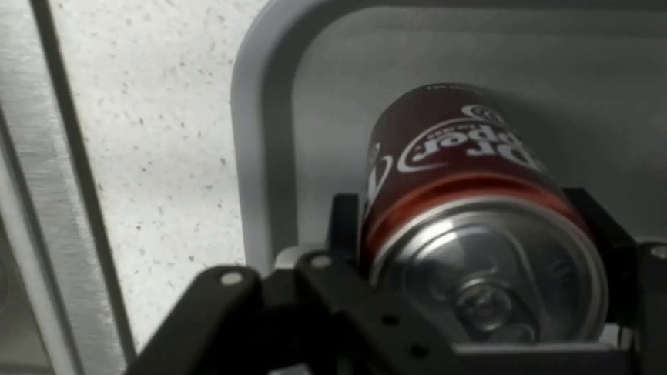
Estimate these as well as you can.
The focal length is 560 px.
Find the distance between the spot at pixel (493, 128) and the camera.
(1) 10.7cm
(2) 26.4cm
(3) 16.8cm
(3) 16.8cm
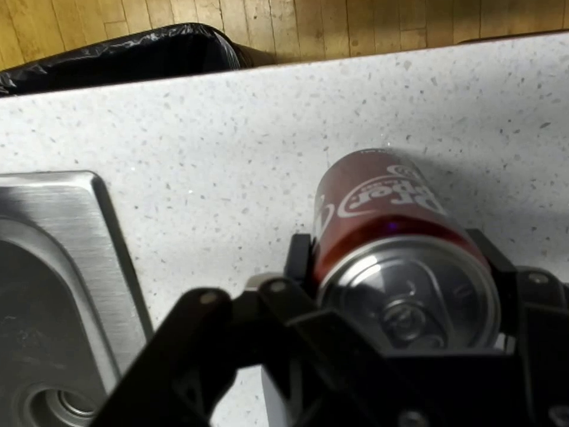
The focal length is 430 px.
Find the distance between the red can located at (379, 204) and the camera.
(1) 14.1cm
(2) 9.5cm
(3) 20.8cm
(1) 14.1cm
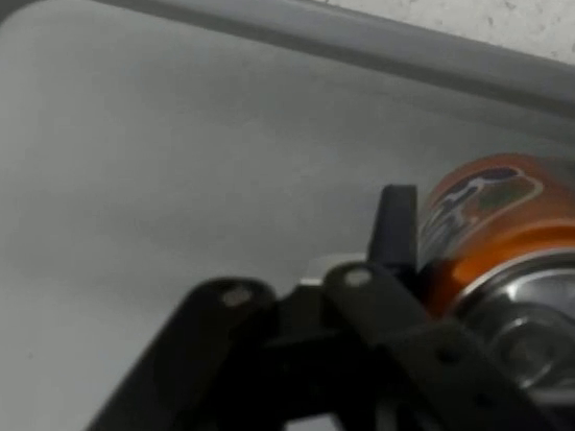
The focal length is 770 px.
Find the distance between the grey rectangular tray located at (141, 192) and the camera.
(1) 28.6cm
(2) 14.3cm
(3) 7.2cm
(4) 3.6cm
(1) 28.6cm
